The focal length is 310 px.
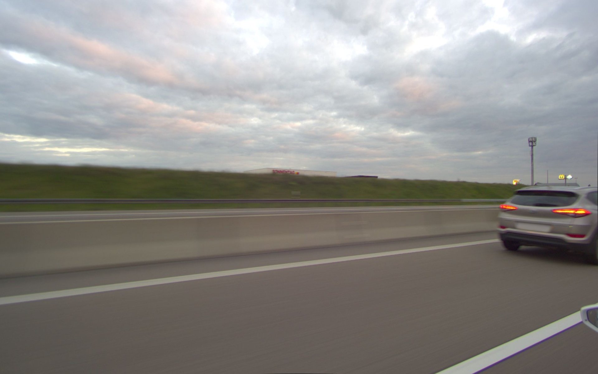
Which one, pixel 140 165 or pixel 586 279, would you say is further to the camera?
pixel 140 165

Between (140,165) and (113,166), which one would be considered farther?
(140,165)

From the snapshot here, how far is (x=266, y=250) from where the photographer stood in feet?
22.4

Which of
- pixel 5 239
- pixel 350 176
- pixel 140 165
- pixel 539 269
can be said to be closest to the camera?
pixel 5 239

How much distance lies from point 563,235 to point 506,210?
5.07ft

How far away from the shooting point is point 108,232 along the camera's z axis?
5.51 m

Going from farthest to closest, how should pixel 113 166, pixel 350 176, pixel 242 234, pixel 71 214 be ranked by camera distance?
pixel 350 176
pixel 113 166
pixel 71 214
pixel 242 234

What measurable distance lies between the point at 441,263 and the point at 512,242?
1433mm

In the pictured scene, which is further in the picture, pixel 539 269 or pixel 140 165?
pixel 140 165

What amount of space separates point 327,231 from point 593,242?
561 centimetres

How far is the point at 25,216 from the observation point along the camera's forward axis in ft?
52.8

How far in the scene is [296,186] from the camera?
113ft

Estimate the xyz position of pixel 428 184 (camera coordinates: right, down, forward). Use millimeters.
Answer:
(19598, -768, 47334)

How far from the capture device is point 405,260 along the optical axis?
6.53 m

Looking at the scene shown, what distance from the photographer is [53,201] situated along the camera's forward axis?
1917cm

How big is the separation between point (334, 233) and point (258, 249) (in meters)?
2.23

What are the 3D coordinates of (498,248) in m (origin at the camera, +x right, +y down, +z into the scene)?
(3.38, 0.98, 5.27)

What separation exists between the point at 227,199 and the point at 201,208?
6.94ft

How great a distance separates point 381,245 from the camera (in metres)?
8.02

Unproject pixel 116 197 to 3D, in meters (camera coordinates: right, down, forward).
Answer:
(-14.59, 0.64, 24.21)

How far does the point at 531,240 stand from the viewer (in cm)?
509

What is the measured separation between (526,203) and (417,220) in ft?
14.2

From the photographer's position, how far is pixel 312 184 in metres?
36.0
